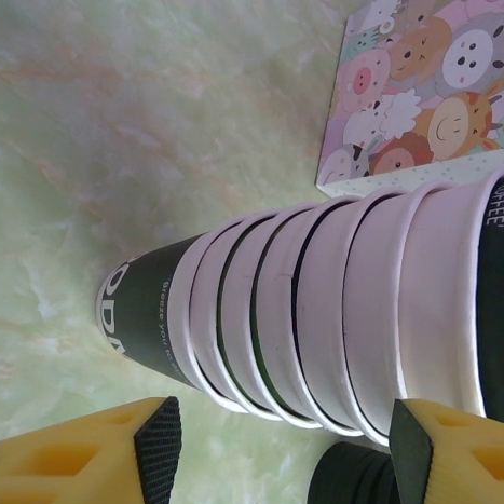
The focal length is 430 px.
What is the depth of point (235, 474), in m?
0.313
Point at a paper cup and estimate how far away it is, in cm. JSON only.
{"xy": [373, 264], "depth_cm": 11.7}
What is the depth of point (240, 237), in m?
0.161
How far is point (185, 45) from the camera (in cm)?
30.1
